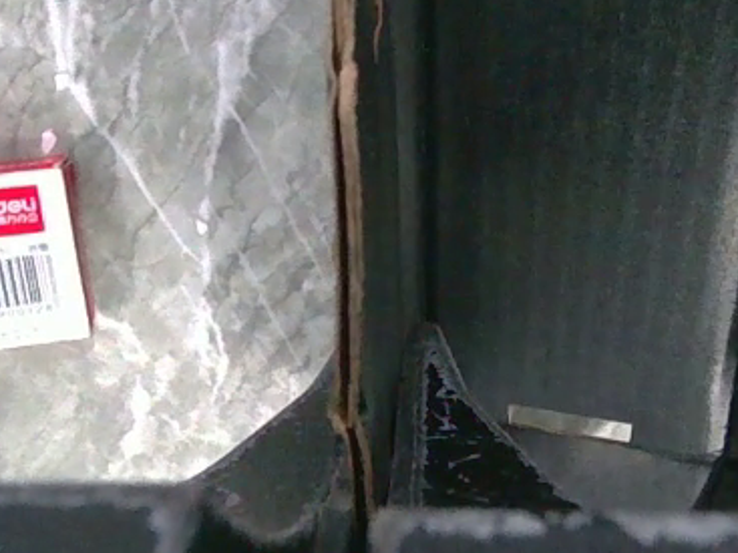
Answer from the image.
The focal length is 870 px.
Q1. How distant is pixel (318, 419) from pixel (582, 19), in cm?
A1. Approx. 10.8 centimetres.

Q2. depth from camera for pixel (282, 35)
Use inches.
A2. Approx. 7.5 inches.

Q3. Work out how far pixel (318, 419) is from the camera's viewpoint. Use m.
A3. Approx. 0.100 metres.

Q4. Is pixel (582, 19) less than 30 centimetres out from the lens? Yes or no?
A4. Yes.

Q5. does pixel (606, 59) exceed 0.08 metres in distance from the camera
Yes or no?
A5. Yes.

